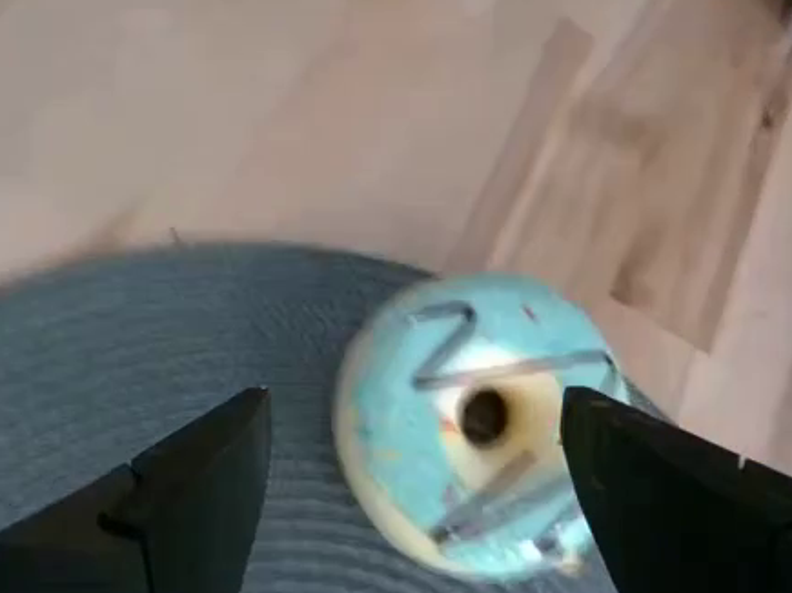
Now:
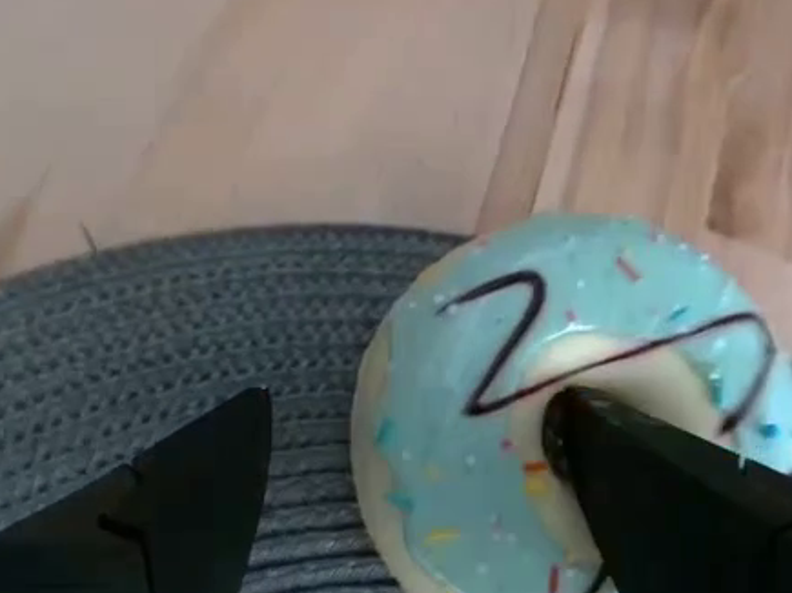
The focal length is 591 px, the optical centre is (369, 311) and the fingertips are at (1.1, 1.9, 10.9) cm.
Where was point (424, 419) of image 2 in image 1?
[387, 387]
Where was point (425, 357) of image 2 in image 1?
[391, 348]
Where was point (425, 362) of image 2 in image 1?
[391, 351]
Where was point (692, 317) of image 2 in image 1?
[563, 348]
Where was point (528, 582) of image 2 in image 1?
[433, 491]
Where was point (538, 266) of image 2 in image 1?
[473, 302]
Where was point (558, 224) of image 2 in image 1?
[492, 282]
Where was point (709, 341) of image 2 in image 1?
[569, 364]
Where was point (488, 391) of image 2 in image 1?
[428, 374]
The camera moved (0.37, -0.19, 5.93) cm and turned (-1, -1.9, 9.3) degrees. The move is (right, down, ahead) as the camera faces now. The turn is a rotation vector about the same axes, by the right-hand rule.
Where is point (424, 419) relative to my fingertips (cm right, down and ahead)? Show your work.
Same point in image 1: (387, 387)
Lens distortion: small
Corrected for the turn = (387, 387) rotated by (1, 1.9, -9.3) degrees = (418, 371)
Parallax in y = 371 - 419 = -48 px
Pixels from centre = 371 - 311 = 60 px
Depth = (focal length * move down - pixels from centre * move ahead) / parallax = (591 * (-0.19) - 60 * 5.93) / (-48) = (-112.29 - 355.8) / (-48) = -468.09 / (-48) = 9.8 cm
Right of the camera = (x - centre x) * depth / focal length = (424 - 369) * 9.8 / 591 = 0.9 cm
Down from the camera = (y - centre y) * depth / focal length = (419 - 311) * 9.8 / 591 = 1.8 cm
Offset = (right, down, depth) - fingertips = (0.9, 1.8, 9.8) - (1.1, 1.9, 10.9) = (-0.2, -0.1, -1.1) cm
Is that point where the fingertips would close? yes
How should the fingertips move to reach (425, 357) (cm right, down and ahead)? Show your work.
Same point in image 1: (391, 348)
Lens distortion: small
Corrected for the turn = (391, 348) rotated by (1, 1.9, -9.3) degrees = (415, 332)
Parallax in y = 332 - 357 = -25 px
Pixels from centre = 332 - 311 = 21 px
Depth = (focal length * move down - pixels from centre * move ahead) / parallax = (591 * (-0.19) - 21 * 5.93) / (-25) = (-112.29 - 124.53) / (-25) = -236.82 / (-25) = 9.5 cm
Right of the camera = (x - centre x) * depth / focal length = (425 - 369) * 9.5 / 591 = 0.9 cm
Down from the camera = (y - centre y) * depth / focal length = (357 - 311) * 9.5 / 591 = 0.7 cm
Offset = (right, down, depth) - fingertips = (0.9, 0.7, 9.5) - (1.1, 1.9, 10.9) = (-0.2, -1.2, -1.4) cm
Is that point where the fingertips would close? maybe
